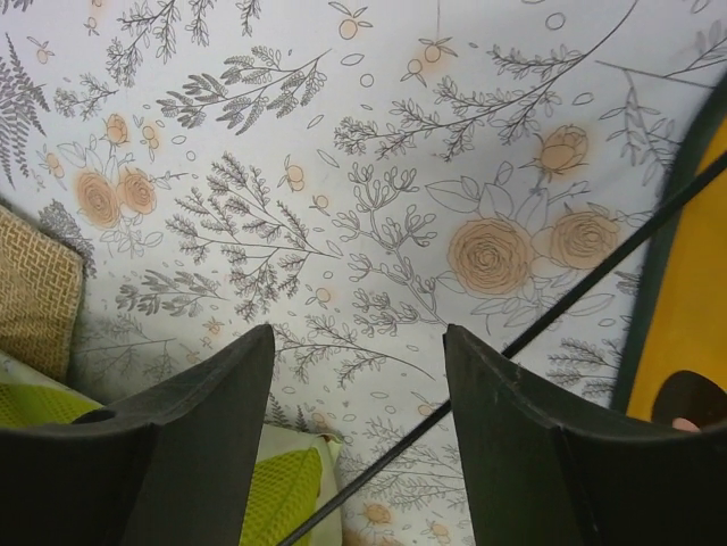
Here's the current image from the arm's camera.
> you're the gripper. is the thin black pole less than 70 millimeters from your fingertips?
no
